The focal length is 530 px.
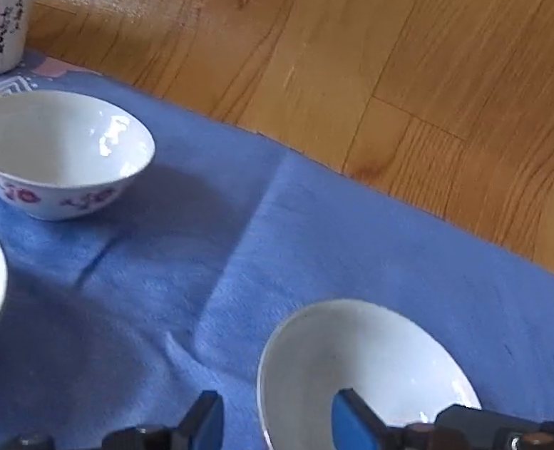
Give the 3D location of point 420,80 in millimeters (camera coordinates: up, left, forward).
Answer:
(119, -115, 412)

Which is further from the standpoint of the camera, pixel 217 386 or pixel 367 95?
pixel 367 95

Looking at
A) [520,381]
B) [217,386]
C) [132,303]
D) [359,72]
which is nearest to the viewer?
[217,386]

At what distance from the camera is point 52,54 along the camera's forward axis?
1.311 ft

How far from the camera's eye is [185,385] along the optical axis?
190mm

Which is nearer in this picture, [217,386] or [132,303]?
[217,386]

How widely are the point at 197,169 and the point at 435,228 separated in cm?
17.4

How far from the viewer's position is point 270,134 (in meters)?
0.408

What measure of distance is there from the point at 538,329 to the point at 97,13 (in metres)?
0.426

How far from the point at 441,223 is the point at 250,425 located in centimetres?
25.3

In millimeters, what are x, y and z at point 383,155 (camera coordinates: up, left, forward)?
(56, -84, 417)

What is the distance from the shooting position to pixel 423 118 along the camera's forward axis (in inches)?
16.69

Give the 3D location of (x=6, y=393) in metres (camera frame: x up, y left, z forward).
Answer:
(-0.055, 0.092, 0.157)

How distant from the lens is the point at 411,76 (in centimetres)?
41.2

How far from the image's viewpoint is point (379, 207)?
14.39 inches

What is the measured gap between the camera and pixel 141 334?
0.202 m

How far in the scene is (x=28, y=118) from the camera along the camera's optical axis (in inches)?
9.85

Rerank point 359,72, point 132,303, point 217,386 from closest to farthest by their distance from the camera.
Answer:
1. point 217,386
2. point 132,303
3. point 359,72

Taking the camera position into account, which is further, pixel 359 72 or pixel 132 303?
pixel 359 72

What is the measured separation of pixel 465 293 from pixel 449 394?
5.72 inches

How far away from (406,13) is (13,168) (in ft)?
1.006

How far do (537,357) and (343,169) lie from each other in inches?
7.83

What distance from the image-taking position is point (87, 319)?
0.649 ft
